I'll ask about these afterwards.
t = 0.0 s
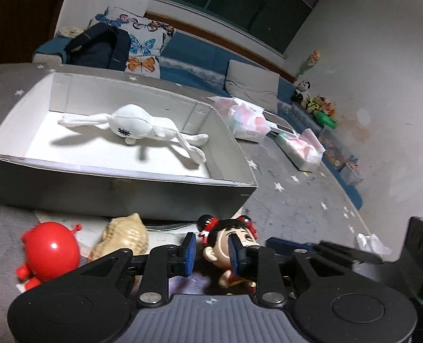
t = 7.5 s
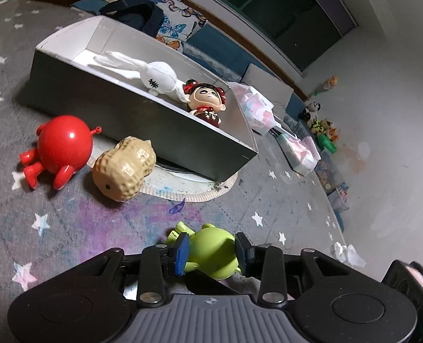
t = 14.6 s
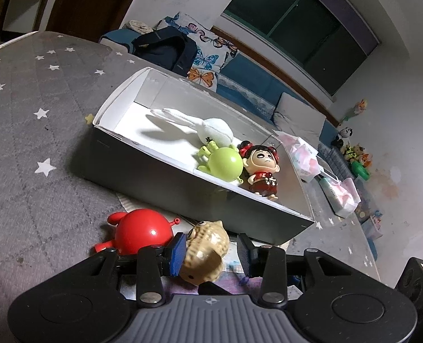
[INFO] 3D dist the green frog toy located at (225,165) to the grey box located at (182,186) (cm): 9.8
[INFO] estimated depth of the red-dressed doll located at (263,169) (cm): 31.6
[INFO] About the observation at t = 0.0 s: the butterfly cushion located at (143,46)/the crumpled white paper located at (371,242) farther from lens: butterfly cushion
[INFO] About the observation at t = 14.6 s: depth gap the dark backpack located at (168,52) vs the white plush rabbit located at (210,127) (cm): 79.9
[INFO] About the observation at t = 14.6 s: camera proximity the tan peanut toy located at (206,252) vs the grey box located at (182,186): tan peanut toy
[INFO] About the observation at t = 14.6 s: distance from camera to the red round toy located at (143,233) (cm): 14.2
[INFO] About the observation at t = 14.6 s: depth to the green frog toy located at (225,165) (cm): 27.7
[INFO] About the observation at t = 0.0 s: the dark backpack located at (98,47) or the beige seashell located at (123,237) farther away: dark backpack
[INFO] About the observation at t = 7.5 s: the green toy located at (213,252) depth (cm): 14.9
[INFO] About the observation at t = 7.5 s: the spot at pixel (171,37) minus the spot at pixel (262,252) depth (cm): 120.9
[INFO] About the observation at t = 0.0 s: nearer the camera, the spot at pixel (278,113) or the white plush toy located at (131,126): white plush toy located at (131,126)
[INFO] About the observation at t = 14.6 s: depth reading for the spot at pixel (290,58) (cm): 226.2
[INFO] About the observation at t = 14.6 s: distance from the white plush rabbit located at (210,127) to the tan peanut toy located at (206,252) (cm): 20.2
